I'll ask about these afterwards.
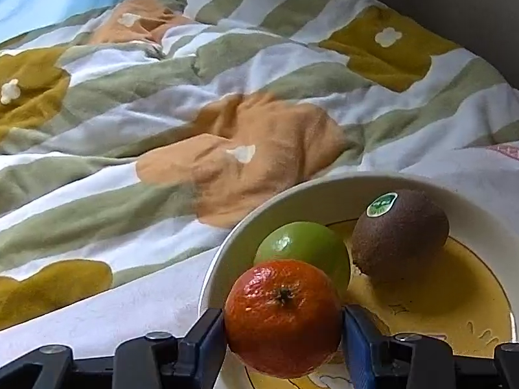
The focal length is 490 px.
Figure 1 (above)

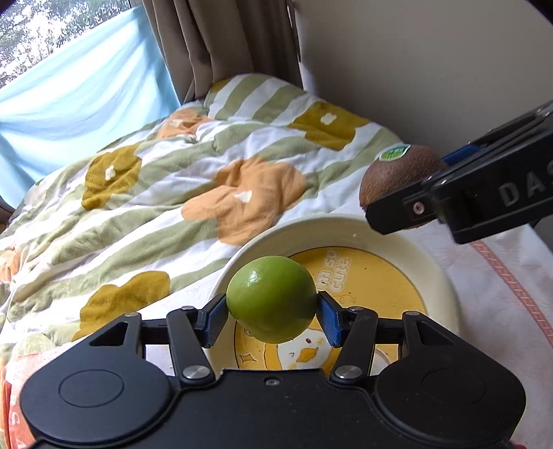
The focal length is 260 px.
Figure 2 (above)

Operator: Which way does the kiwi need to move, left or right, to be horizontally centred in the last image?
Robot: Left
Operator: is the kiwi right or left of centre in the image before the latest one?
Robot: Right
